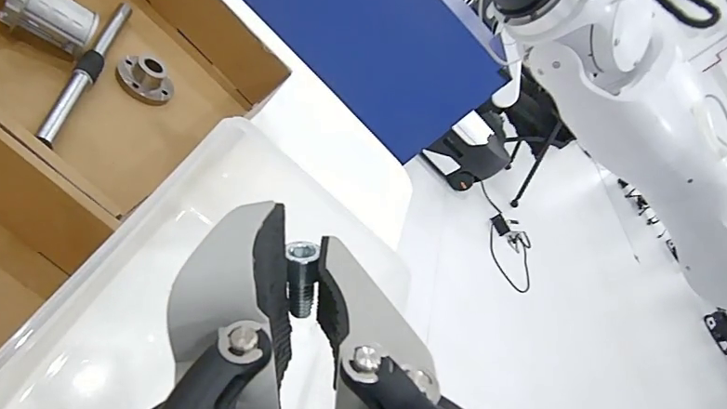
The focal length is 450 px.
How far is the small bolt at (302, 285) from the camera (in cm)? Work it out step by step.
True size: about 2.2 cm
Opposite edges: (302, 241), (302, 318)
Size in the image = 318 - 241 = 77 px
Depth = focal length * true size / size in the image = 450 * 2.2 / 77 = 12.9 cm
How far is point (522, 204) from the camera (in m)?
3.26
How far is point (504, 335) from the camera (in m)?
2.15
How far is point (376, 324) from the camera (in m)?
0.10
